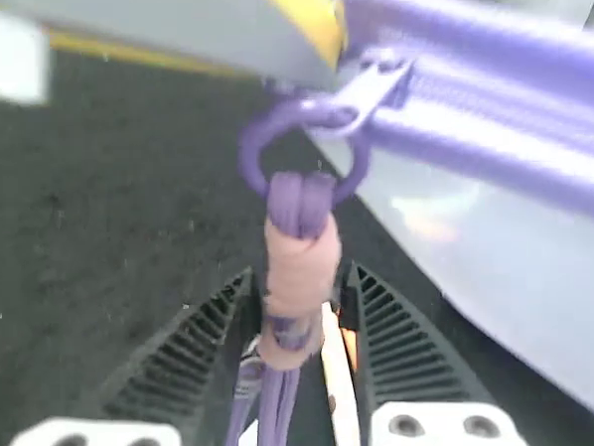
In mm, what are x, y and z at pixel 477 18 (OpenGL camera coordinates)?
(31, 35, -77)

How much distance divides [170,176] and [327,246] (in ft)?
0.691

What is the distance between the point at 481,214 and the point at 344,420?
6.90 inches

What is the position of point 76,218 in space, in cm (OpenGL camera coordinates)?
(-12.5, 0.3, -25.7)

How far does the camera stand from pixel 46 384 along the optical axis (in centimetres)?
20.0

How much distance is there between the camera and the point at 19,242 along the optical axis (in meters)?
0.243

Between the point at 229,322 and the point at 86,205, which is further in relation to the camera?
the point at 86,205

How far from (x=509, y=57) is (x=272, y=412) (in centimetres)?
10.7

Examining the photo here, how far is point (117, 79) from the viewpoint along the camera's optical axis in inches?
13.32

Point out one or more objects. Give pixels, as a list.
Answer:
- zip cord (299,271)

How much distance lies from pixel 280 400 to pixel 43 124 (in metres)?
0.262

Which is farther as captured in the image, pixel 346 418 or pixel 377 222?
pixel 377 222

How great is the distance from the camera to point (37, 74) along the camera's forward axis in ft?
1.084

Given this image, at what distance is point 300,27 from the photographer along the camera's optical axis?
2.92 inches

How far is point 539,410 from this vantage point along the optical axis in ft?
0.733

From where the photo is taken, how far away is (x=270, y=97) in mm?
352

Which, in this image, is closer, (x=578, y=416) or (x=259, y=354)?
(x=259, y=354)

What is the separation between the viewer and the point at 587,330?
0.259 m
